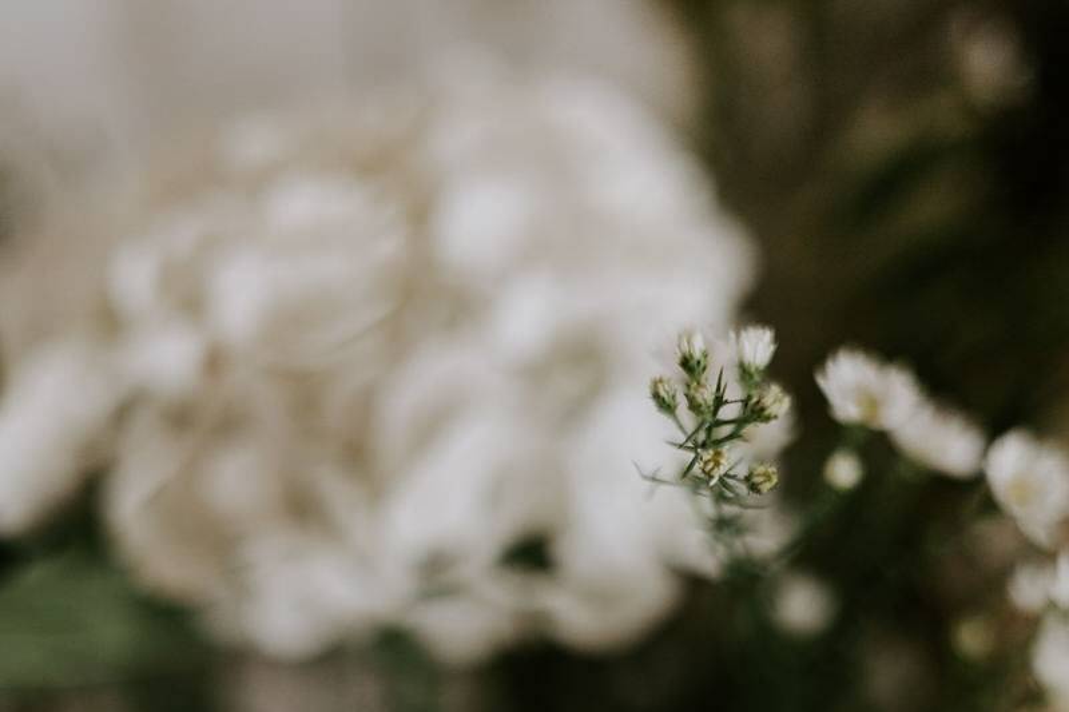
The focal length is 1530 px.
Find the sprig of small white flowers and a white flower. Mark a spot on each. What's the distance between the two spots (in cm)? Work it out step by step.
Sprig of small white flowers: at (720, 422), depth ≈ 23.0 cm
White flower: at (418, 372), depth ≈ 30.6 cm
Difference across the image ≈ 5.2 cm
Depth difference = 30.6 - 23.0 = 7.6 cm
Total distance = √(difference across the image² + depth difference²) = √(5.2² + 7.6²) = 9.2 cm
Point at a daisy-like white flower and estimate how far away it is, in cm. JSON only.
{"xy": [867, 389], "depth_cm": 25.6}
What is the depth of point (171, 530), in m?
0.315
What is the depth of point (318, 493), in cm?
31.2
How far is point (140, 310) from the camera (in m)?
0.307
